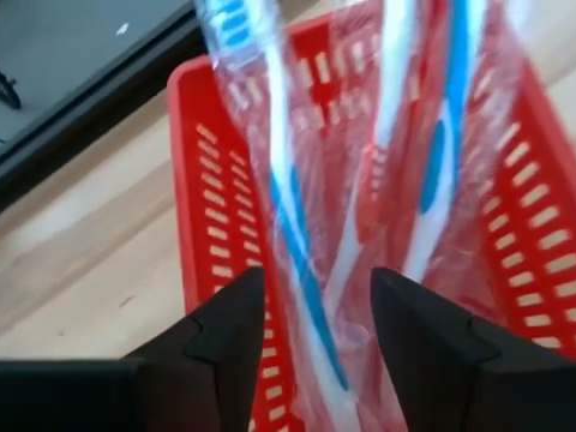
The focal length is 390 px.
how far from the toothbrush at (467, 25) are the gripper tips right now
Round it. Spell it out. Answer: Nine centimetres
